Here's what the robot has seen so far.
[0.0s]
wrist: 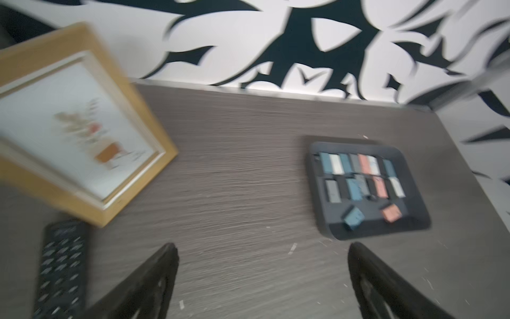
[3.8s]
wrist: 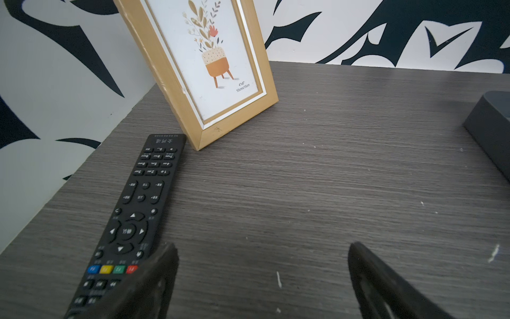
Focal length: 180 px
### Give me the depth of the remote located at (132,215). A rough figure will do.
16 centimeters

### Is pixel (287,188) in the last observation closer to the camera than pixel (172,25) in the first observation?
yes

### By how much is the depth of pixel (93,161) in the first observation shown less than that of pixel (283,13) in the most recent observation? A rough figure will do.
13 centimeters

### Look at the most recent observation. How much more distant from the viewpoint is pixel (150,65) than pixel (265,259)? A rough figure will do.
3 centimeters

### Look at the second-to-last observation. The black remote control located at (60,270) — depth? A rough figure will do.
22 centimeters

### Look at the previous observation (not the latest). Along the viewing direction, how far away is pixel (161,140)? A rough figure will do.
30 centimeters

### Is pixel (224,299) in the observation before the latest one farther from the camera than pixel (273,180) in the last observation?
yes

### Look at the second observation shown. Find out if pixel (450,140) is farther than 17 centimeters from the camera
yes

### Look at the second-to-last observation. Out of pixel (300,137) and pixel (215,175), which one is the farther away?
pixel (300,137)

